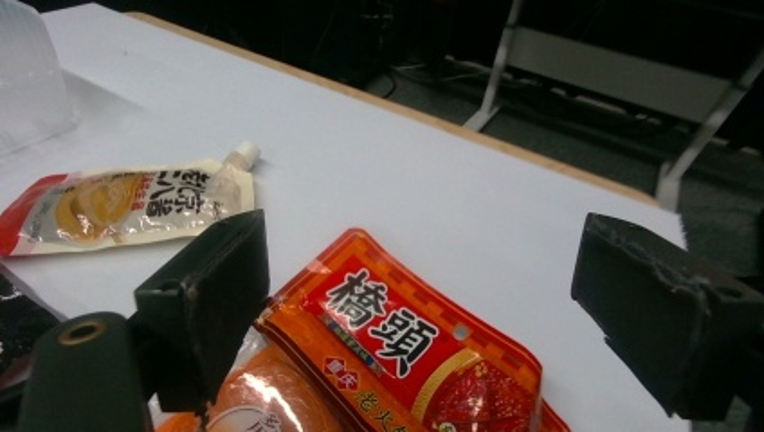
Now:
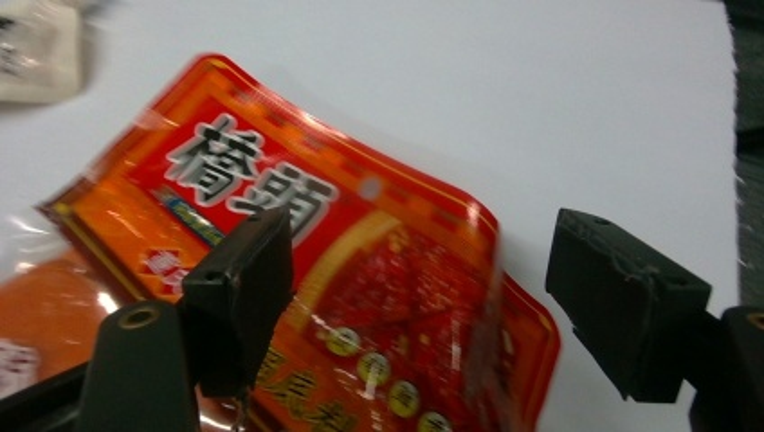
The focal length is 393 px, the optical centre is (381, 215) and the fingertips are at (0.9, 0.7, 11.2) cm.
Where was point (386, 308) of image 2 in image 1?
[474, 413]
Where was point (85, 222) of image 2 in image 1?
[284, 332]
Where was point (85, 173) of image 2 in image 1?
[275, 298]
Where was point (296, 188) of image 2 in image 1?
[412, 326]
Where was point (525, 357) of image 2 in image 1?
out of view
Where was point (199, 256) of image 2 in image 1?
[355, 365]
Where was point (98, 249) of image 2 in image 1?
[298, 353]
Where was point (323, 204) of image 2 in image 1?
[430, 339]
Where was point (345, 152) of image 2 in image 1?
[442, 306]
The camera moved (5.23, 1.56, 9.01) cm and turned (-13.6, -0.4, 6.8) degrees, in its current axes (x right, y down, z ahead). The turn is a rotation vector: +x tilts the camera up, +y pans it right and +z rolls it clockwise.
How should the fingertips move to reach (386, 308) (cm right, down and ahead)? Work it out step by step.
Match in image 1: (474, 413)
Lens distortion: small
Corrected for the turn = (474, 413) rotated by (13.6, 0.4, -6.8) degrees = (485, 296)
Parallax in x = 485 − 386 = 99 px
Pixels from centre = 485 − 381 = 104 px
Depth = (focal length × move right − pixels from centre × move ahead) / parallax = (393 × 5.23 − 104 × 9.01) / 99 = (2055.39 − 937.04) / 99 = 1118.35 / 99 = 11.3 cm
Right of the camera = (x − centre x) × depth / focal length = (386 − 381) × 11.3 / 393 = 0.1 cm
Down from the camera = (y − centre y) × depth / focal length = (308 − 215) × 11.3 / 393 = 2.7 cm
Offset = (right, down, depth) − fingertips = (0.1, 2.7, 11.3) − (0.9, 0.7, 11.2) = (-0.8, 2.0, 0.1) cm
Is that point where the fingertips would close? no
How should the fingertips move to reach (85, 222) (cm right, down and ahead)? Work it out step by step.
Match in image 1: (284, 332)
Lens distortion: small
Corrected for the turn = (284, 332) rotated by (13.6, 0.4, -6.8) degrees = (300, 245)
Parallax in x = 300 − 85 = 215 px
Pixels from centre = 300 − 381 = -81 px
Depth = (focal length × move right − pixels from centre × move ahead) / parallax = (393 × 5.23 − (-81) × 9.01) / 215 = (2055.39 − (-729.81)) / 215 = 2785.2 / 215 = 13.0 cm
Right of the camera = (x − centre x) × depth / focal length = (85 − 381) × 13.0 / 393 = -9.8 cm
Down from the camera = (y − centre y) × depth / focal length = (222 − 215) × 13.0 / 393 = 0.2 cm
Offset = (right, down, depth) − fingertips = (-9.8, 0.2, 13.0) − (0.9, 0.7, 11.2) = (-10.7, -0.5, 1.8) cm
Is that point where the fingertips would close? no
